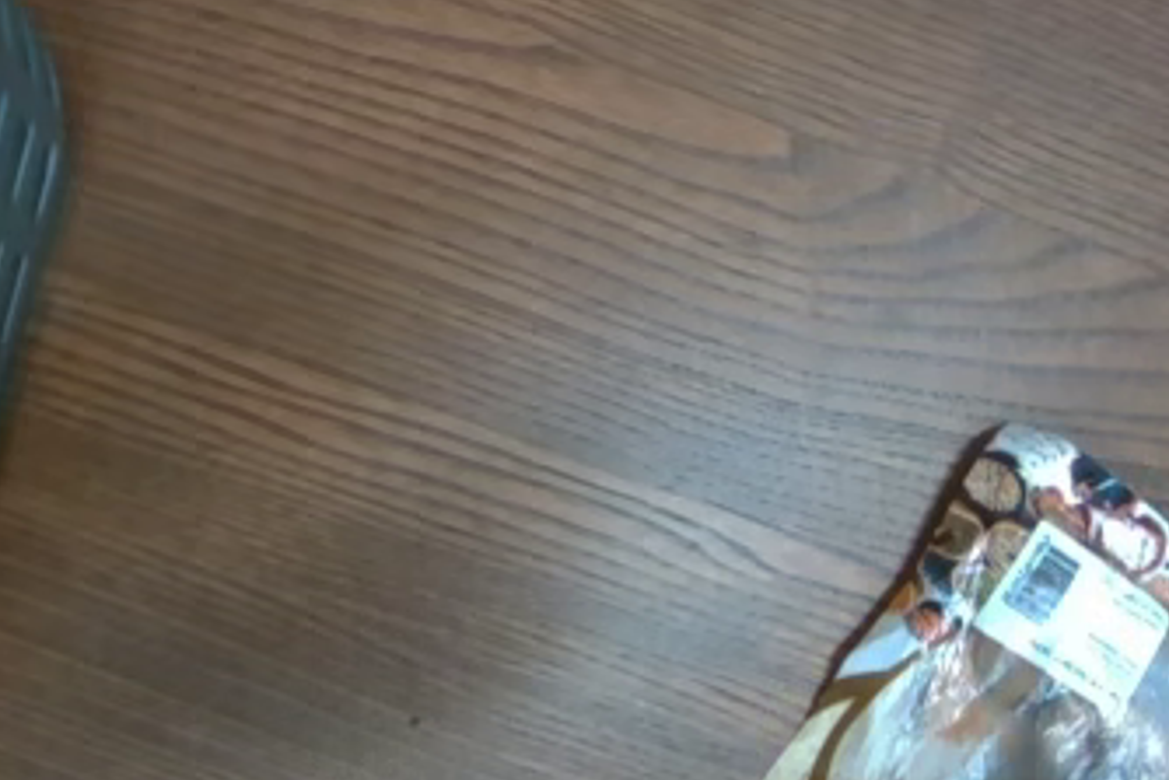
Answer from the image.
The width across the white label near column 1072, row 617 works out to 4.8 centimeters.
